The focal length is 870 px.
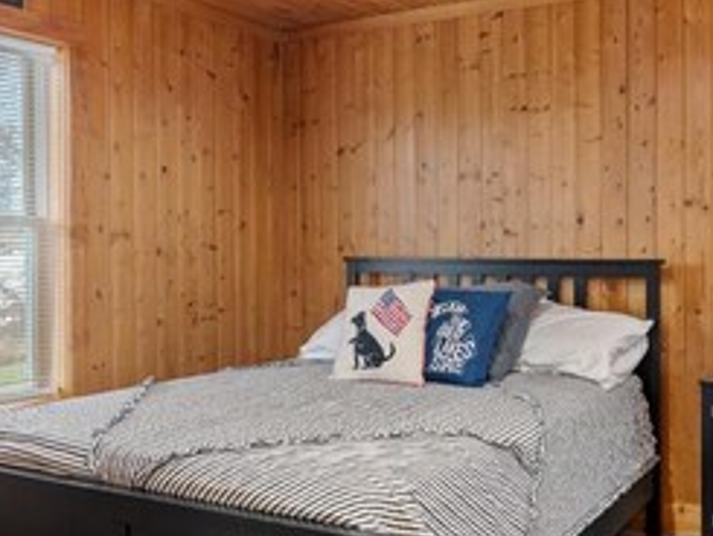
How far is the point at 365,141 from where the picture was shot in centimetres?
468

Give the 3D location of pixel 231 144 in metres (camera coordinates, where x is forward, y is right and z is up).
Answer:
(4.68, -0.63, 0.65)

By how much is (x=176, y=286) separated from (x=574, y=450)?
2.29 meters

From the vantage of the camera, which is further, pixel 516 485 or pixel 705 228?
pixel 705 228

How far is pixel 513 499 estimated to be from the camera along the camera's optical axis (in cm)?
235

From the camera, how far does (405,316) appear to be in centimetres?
363

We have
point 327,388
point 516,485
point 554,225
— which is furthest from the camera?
point 554,225

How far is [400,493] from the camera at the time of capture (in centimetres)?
198

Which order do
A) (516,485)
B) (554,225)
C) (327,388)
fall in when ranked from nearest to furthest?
1. (516,485)
2. (327,388)
3. (554,225)

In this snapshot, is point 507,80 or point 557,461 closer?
point 557,461

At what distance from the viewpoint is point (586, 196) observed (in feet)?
13.0

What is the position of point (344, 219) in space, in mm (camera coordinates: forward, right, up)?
(4777, -39, 264)

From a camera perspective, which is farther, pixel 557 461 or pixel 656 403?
pixel 656 403

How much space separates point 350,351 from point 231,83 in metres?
1.77

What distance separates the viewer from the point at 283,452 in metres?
2.34

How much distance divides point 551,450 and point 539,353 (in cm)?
91

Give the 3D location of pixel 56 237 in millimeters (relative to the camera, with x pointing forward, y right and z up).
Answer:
(3917, -1242, 134)

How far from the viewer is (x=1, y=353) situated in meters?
3.80

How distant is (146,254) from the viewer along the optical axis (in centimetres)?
428

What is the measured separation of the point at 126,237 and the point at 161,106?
66 centimetres

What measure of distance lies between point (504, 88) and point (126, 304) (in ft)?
6.73

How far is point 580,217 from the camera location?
3.99 meters

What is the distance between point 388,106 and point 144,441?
2.59 m
